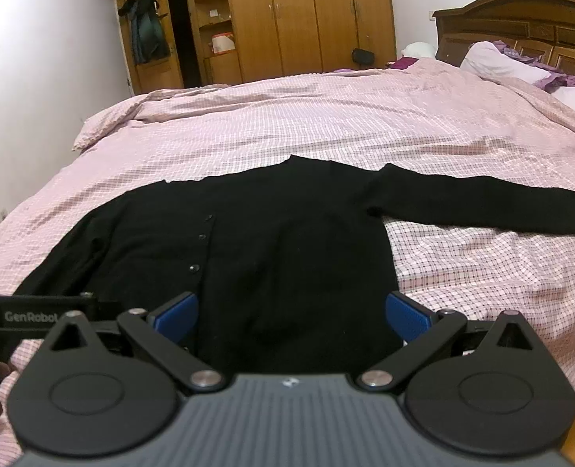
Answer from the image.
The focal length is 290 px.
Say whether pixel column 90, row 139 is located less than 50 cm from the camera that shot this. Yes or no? No
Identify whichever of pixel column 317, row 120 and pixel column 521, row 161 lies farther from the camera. Pixel column 317, row 120
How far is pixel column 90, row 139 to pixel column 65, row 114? 152 cm
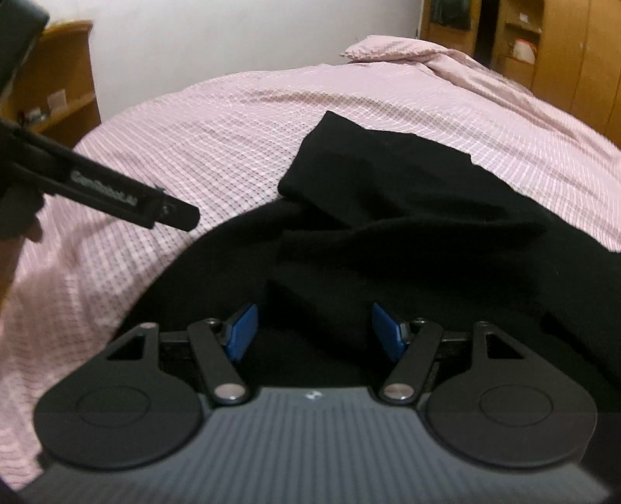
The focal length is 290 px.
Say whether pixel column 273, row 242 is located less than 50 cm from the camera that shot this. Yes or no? Yes
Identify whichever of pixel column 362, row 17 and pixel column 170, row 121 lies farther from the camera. Pixel column 362, row 17
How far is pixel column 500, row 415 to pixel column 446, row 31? 368 cm
